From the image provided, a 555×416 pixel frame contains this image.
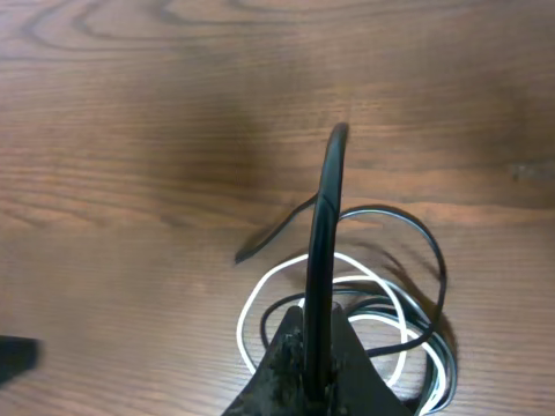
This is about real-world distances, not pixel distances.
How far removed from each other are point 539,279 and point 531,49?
18.2 centimetres

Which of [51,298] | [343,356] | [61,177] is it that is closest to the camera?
[343,356]

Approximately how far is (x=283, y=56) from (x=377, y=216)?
0.180 m

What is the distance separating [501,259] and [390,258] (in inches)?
3.18

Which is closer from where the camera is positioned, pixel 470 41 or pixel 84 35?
pixel 470 41

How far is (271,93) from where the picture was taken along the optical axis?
35.7cm

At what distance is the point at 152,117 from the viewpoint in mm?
399

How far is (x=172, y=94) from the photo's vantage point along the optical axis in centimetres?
39.6

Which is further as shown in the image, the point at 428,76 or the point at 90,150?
the point at 90,150

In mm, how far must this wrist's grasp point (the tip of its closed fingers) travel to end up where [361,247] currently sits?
216

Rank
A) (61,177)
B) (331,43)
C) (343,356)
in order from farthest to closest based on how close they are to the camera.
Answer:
(61,177)
(331,43)
(343,356)

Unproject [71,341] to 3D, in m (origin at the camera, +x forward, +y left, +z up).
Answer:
(0.380, 0.200, -0.130)

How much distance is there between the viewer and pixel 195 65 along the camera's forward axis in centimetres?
39.3

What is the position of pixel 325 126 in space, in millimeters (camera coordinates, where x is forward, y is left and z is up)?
(332, -43, 73)

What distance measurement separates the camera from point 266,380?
0.065 metres

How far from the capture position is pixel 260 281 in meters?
0.325

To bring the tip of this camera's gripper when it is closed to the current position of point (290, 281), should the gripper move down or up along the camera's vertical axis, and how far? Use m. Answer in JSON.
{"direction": "down", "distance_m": 0.027}

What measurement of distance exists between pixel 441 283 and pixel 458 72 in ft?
0.574

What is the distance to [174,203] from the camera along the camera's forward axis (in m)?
0.370

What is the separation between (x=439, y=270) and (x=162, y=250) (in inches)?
9.77

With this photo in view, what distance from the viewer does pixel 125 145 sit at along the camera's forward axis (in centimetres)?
40.4

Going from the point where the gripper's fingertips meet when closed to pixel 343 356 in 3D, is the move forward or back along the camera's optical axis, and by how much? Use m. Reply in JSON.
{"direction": "back", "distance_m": 0.025}

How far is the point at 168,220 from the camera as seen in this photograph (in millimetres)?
369

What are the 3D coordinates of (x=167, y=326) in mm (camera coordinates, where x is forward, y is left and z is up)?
(348, 99, -107)

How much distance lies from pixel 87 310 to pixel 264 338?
0.187 meters

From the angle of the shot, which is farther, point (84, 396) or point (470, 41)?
point (84, 396)

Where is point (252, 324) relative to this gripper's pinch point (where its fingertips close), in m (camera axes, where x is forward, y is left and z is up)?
(0.226, 0.027, -0.064)
